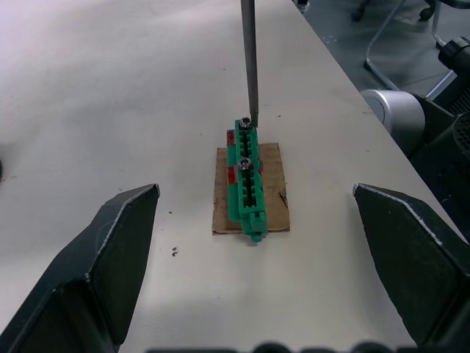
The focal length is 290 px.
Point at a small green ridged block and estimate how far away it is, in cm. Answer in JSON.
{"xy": [247, 209], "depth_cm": 9.9}
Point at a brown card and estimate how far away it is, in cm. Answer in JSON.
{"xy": [269, 154], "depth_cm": 12.6}
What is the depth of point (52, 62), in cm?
19.5
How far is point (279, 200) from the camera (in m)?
0.112
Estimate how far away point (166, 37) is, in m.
0.198
